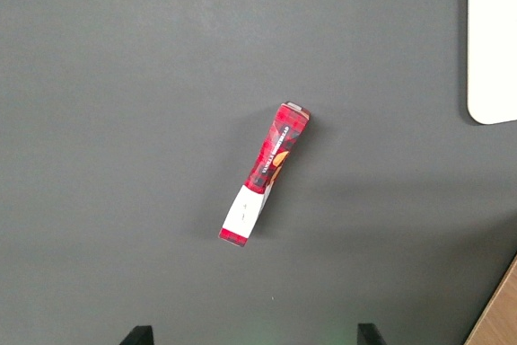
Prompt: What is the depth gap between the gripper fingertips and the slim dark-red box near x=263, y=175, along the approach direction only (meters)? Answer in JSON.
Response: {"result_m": 0.355}

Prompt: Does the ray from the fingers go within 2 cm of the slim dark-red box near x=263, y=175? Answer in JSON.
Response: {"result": false}

